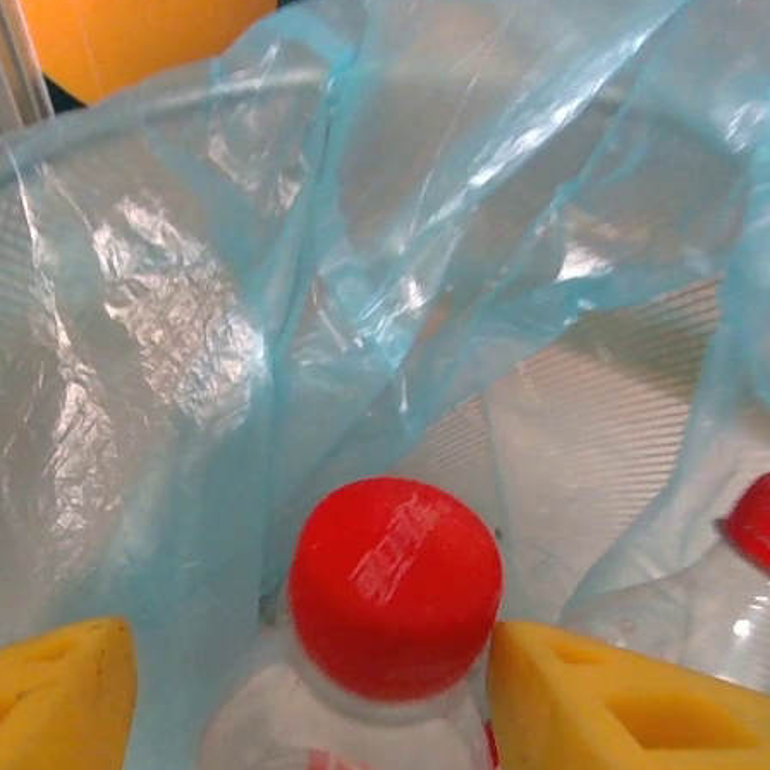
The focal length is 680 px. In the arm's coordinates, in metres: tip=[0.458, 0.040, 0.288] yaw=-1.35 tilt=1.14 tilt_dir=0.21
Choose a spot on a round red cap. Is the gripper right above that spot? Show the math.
Round red cap: pixel (396, 569)
Going straight down, the gripper lands at: (309, 653)
Gap right in the image ≈ 0.010 m
Gap up in the image ≈ 0.004 m
Image right, in the arm's axes = (cos(yaw), sin(yaw)) = (cos(-1.35), sin(-1.35)) = (0.219, -0.976)
Image up, in the arm's axes = (-sin(yaw), cos(yaw)) = (0.976, 0.219)
Move = gap right × image right + gap up × image up = 0.010 × (0.219, -0.976) + 0.004 × (0.976, 0.219) = (0.006, -0.009) m
New position = tip + move = (0.458, 0.040) + (0.006, -0.009) = (0.464, 0.031) m
Distance to move = √(0.006² + (-0.009)²) = 0.011 m
Lined up (within 0.02 m)? 0.011 < 0.02, so yes
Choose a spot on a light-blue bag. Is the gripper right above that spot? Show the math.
Light-blue bag: pixel (458, 239)
Going straight down, the gripper lands at: (309, 653)
Gap right in the image ≈ 0.037 m
Gap up in the image ≈ 0.105 m
Image right, in the arm's axes = (cos(yaw), sin(yaw)) = (cos(-1.35), sin(-1.35)) = (0.219, -0.976)
Image up, in the arm's axes = (-sin(yaw), cos(yaw)) = (0.976, 0.219)
Move = gap right × image right + gap up × image up = 0.037 × (0.219, -0.976) + 0.105 × (0.976, 0.219) = (0.111, -0.013) m
New position = tip + move = (0.458, 0.040) + (0.111, -0.013) = (0.569, 0.027) m
Distance to move = √(0.111² + (-0.013)²) = 0.112 m
Lined up (within 0.02 m)? 0.112 ≥ 0.02, so no
